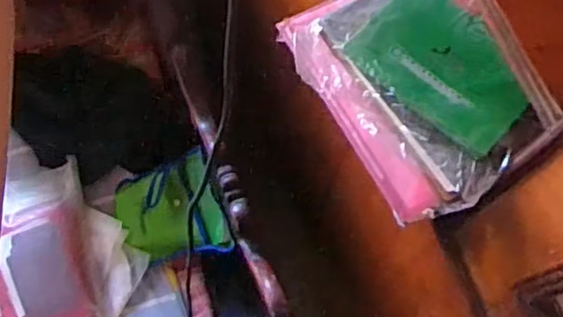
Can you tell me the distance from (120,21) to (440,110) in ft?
2.610

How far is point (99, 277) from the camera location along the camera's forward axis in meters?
1.043

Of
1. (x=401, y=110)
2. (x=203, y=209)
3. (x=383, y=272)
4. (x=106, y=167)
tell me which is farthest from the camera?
(x=106, y=167)

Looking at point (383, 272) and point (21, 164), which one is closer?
point (383, 272)

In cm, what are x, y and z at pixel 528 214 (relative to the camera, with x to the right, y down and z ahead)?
(19.0, 4.3, 49.7)

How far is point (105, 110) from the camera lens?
113.8cm

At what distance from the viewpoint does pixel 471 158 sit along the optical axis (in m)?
0.489

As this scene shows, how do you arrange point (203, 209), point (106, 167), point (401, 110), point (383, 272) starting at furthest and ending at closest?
point (106, 167) → point (203, 209) → point (383, 272) → point (401, 110)

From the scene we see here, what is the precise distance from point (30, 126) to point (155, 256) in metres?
0.323

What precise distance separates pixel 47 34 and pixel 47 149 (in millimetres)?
207

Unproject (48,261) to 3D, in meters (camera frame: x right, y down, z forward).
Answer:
(-0.398, 0.176, 1.026)

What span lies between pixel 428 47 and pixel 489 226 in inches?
6.64

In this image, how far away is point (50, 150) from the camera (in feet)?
3.592

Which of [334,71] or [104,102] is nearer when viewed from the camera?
[334,71]

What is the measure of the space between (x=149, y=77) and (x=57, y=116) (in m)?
0.189

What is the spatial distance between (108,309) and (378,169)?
651 mm

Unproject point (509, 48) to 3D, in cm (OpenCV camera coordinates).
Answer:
(16.1, -7.8, 45.5)

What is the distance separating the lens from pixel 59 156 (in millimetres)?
1103

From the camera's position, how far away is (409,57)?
1.749 ft

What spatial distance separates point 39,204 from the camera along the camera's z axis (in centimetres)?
105.7

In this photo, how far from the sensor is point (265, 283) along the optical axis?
0.842 metres

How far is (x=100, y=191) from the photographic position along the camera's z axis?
1.108m
